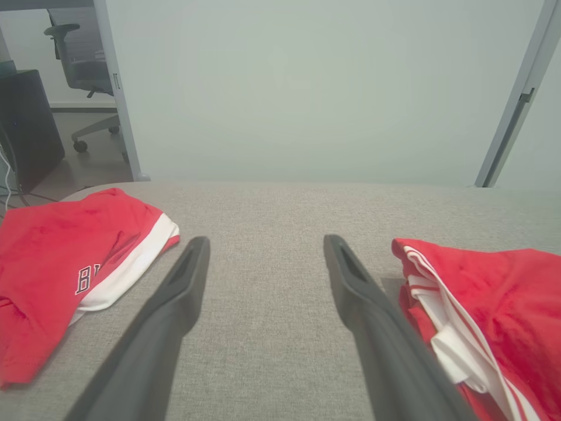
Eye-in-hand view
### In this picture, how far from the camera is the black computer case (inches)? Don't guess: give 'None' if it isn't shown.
48.9

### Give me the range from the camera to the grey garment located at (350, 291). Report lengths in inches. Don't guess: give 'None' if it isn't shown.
None

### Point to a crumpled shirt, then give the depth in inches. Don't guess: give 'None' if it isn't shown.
(55, 256), 10.3in

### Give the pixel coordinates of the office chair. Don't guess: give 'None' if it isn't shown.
(78, 35)

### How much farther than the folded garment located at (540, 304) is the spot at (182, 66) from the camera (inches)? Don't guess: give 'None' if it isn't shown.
19.0

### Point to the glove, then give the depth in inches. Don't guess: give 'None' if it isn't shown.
None

